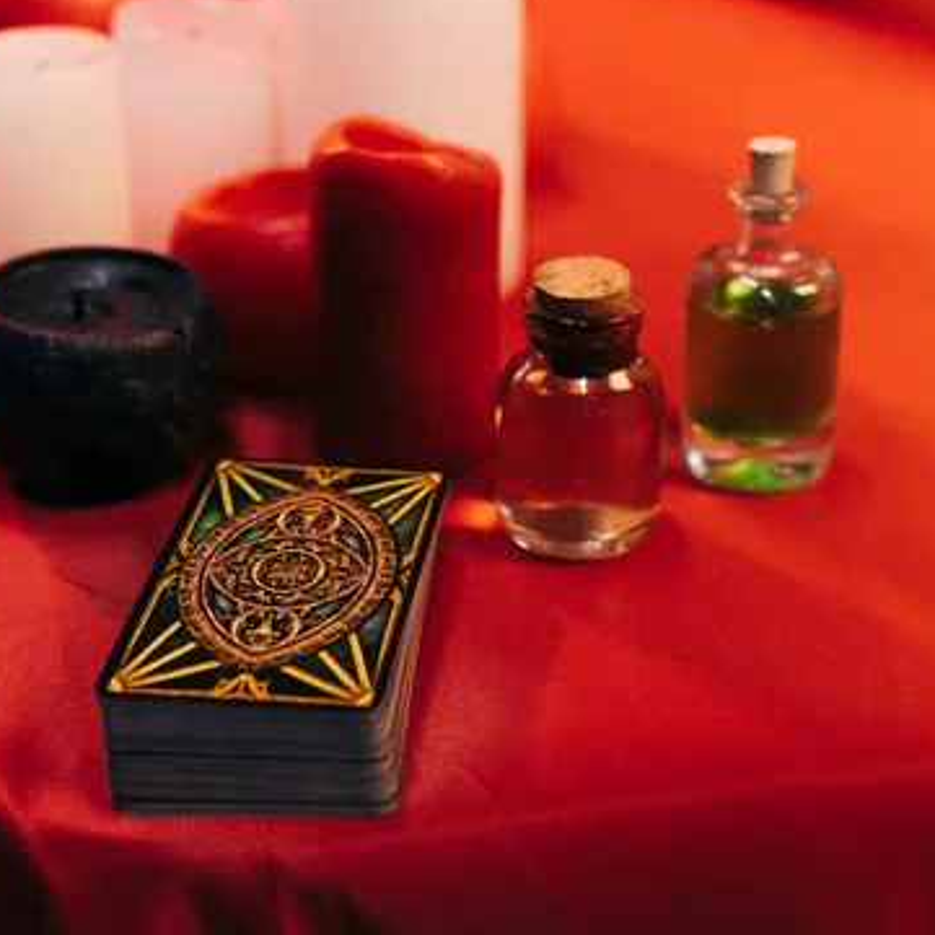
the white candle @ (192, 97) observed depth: 99 centimetres
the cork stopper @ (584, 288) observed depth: 80 centimetres
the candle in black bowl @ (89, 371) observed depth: 86 centimetres
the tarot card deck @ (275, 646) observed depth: 76 centimetres
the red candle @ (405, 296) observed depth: 86 centimetres
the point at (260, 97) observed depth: 100 centimetres
